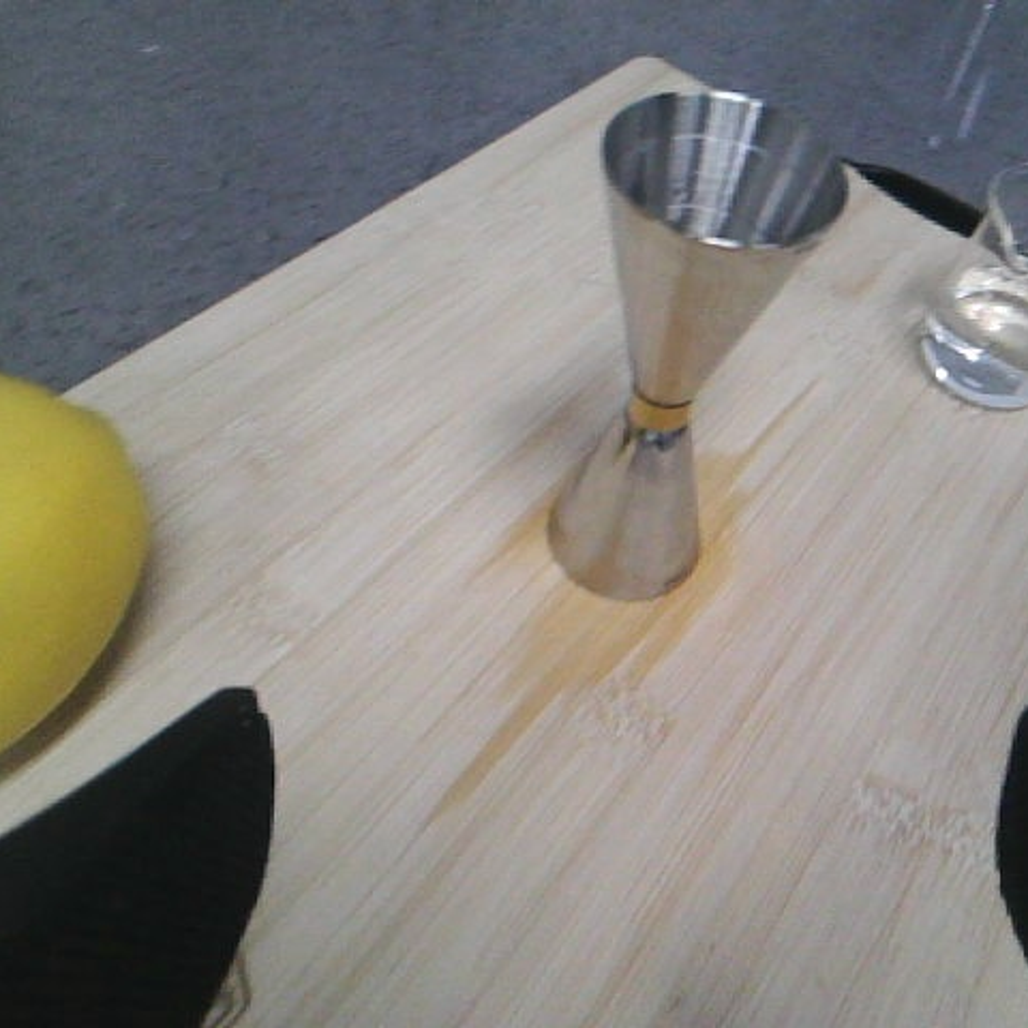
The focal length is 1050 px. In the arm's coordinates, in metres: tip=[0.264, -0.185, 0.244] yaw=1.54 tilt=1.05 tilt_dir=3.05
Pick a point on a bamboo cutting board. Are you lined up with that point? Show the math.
Bamboo cutting board: pixel (862, 709)
Where the gripper would land if it went straight down: (558, 1013)
Offset right in the image ≈ 0.069 m
Offset up in the image ≈ 0.070 m
Image right, in the arm's axes = (cos(yaw), sin(yaw)) = (cos(1.54), sin(1.54)) = (0.031, 1.000)
Image up, in the arm's axes = (-sin(yaw), cos(yaw)) = (-1.000, 0.031)
Move = offset right × image right + offset up × image up = 0.069 × (0.031, 1.000) + 0.070 × (-1.000, 0.031) = (-0.068, 0.071) m
Target = tip + move = (0.264, -0.185) + (-0.068, 0.071) = (0.196, -0.114) m
Distance to move = √((-0.068)² + 0.071²) = 0.098 m
Lined up (within 0.02 m)? 0.098 ≥ 0.02, so no
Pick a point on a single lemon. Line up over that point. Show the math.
Single lemon: pixel (37, 557)
Where the gripper would land if it went straight down: (558, 1013)
Offset right in the image ≈ -0.101 m
Offset up in the image ≈ 0.058 m
Image right, in the arm's axes = (cos(yaw), sin(yaw)) = (cos(1.54), sin(1.54)) = (0.031, 1.000)
Image up, in the arm's axes = (-sin(yaw), cos(yaw)) = (-1.000, 0.031)
Move = offset right × image right + offset up × image up = -0.101 × (0.031, 1.000) + 0.058 × (-1.000, 0.031) = (-0.061, -0.099) m
Target = tip + move = (0.264, -0.185) + (-0.061, -0.099) = (0.203, -0.284) m
Distance to move = √((-0.061)² + (-0.099)²) = 0.116 m
Lined up already (within 0.02 m)? 0.116 ≥ 0.02, so no
